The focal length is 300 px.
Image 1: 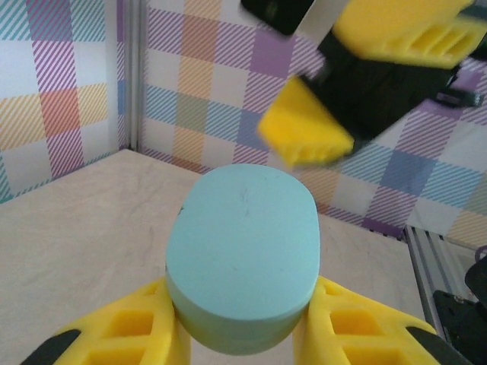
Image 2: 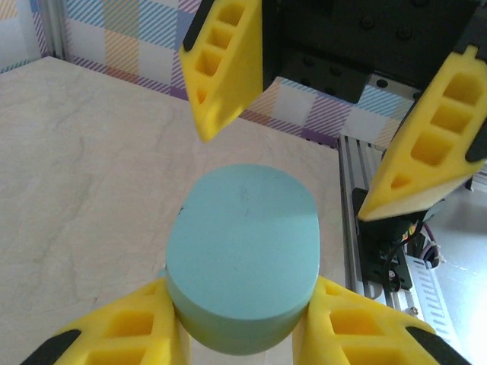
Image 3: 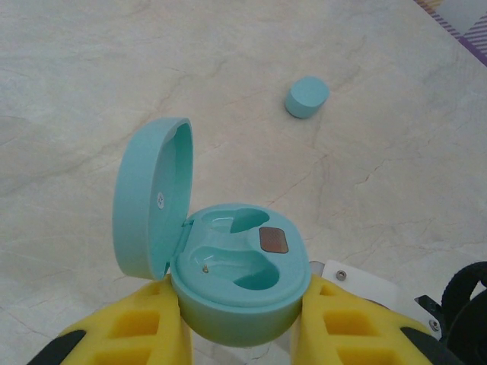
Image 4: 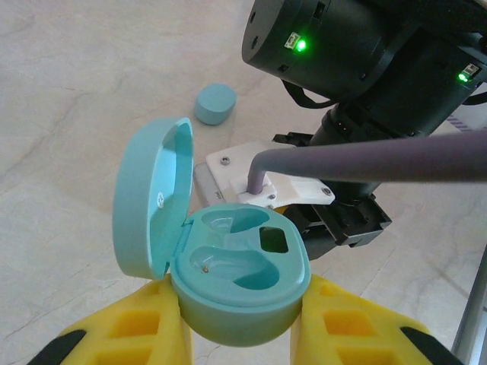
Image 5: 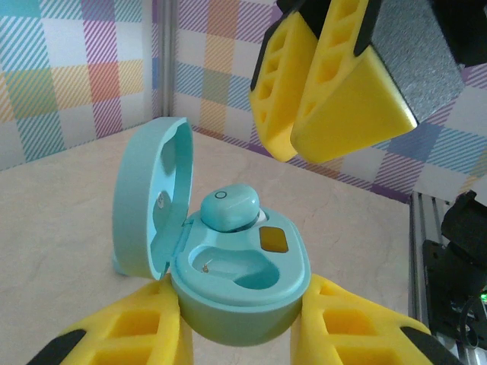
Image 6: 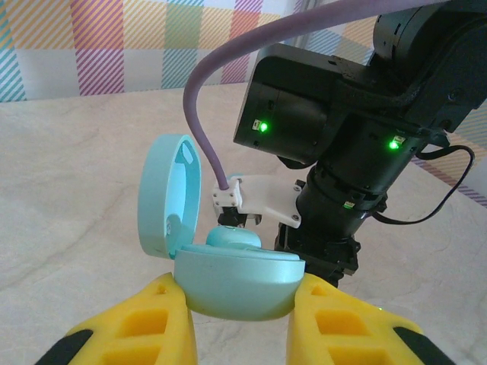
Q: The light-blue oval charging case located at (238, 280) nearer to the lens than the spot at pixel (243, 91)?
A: Yes
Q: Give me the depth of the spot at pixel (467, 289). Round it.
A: 40 cm
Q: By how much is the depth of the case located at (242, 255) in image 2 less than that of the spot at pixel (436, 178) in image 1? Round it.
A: 56 cm
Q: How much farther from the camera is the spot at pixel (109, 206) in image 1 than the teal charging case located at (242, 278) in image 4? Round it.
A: 47 cm
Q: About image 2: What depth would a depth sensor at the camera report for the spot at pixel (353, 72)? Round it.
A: 15 cm
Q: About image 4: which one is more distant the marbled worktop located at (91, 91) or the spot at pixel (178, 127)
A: The marbled worktop located at (91, 91)
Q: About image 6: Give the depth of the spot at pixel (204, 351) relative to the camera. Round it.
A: 27 cm
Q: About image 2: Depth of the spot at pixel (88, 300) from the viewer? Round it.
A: 31 cm
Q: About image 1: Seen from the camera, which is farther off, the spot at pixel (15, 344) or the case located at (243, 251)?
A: The spot at pixel (15, 344)
